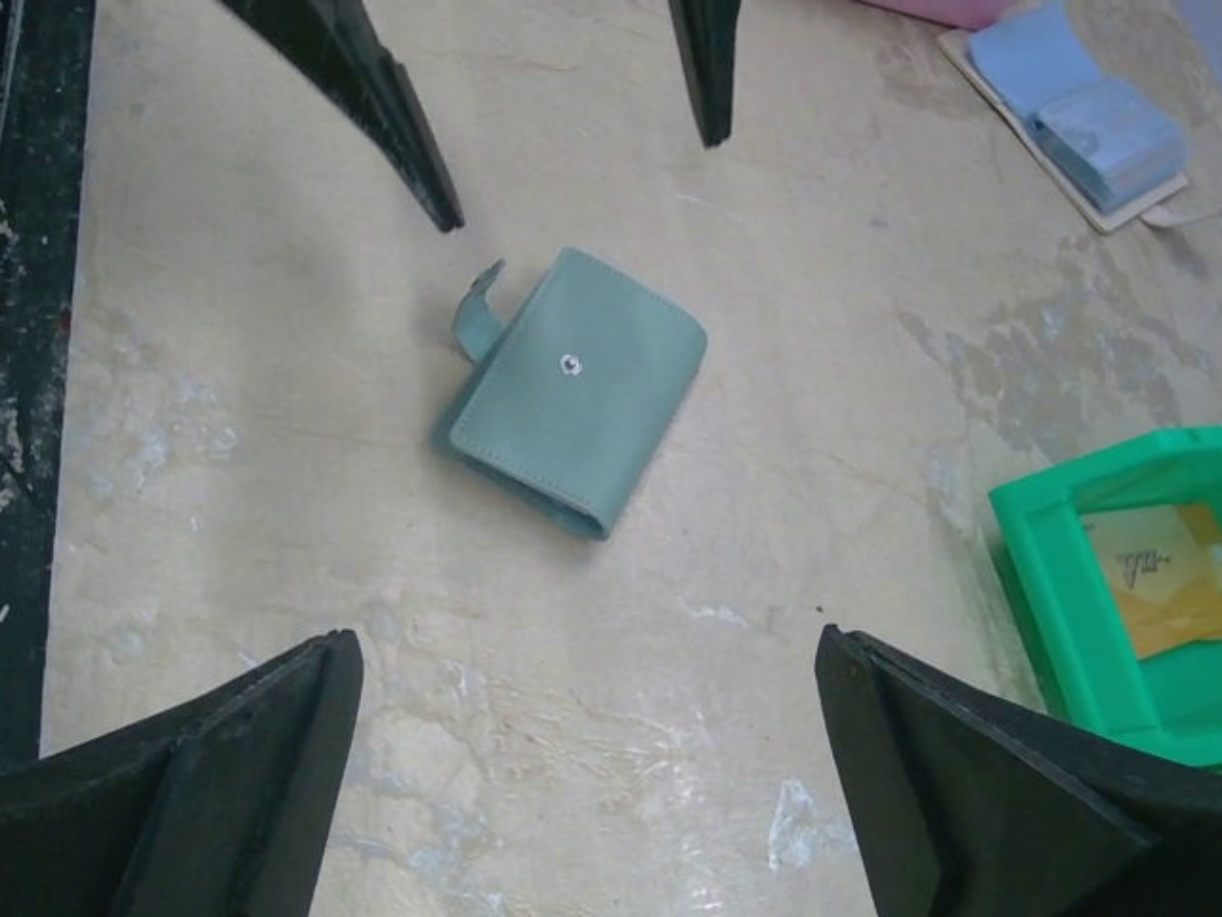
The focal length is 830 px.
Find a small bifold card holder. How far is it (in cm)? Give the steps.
Location: (560, 411)
Opposite edges: (455, 325), (661, 437)
Apparent size = sqrt((661 - 455)^2 + (437 - 325)^2) = 234 px
Actual size ≈ 9.3 cm
Distance from the camera = focal length * actual size / apparent size = 830 * 9.3 / 234 = 33.0 cm
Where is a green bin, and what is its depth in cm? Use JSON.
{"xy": [1207, 702], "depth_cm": 37.3}
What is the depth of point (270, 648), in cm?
28.0
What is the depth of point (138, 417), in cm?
29.7
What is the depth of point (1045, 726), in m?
0.093
